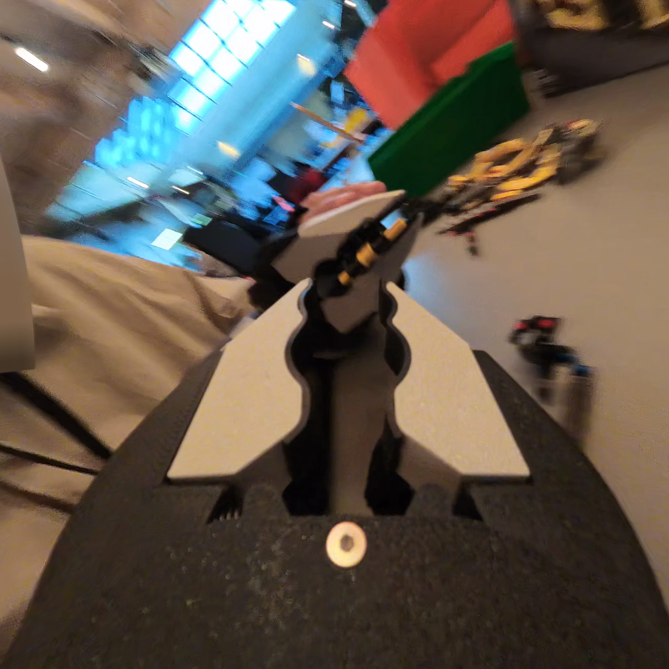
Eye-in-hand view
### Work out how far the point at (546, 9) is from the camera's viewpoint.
0.391 m

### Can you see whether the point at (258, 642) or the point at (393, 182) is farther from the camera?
the point at (393, 182)

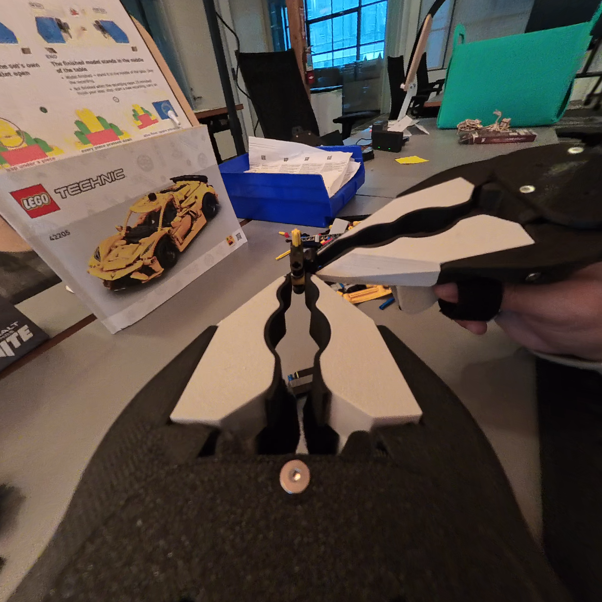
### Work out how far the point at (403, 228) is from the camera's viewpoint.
0.150 m

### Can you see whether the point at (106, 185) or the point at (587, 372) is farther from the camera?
the point at (106, 185)

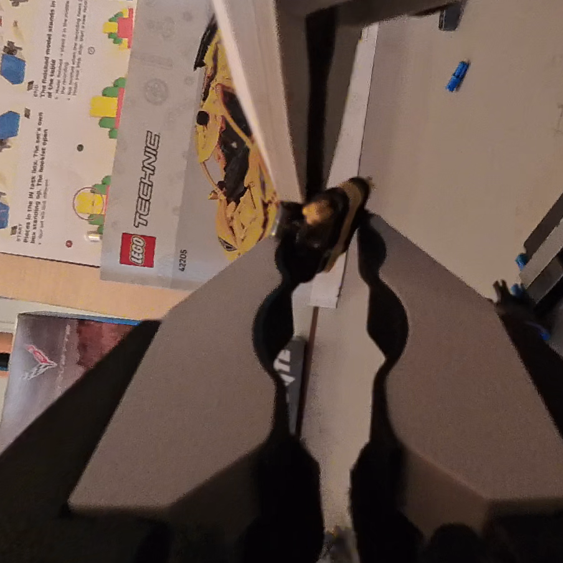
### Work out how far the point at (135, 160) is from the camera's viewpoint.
0.401 m

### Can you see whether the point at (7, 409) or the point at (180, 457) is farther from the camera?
the point at (7, 409)

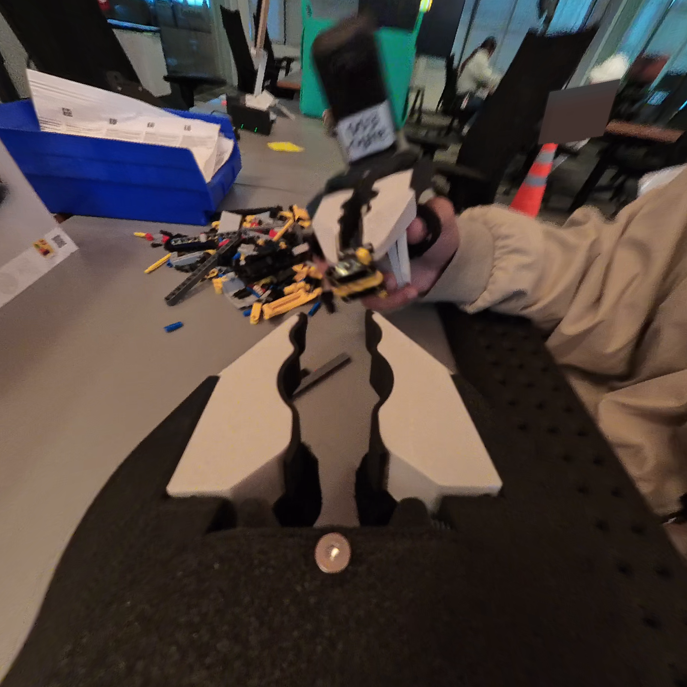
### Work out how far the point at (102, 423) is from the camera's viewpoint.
0.215 m

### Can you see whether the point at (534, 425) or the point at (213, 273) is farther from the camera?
the point at (213, 273)

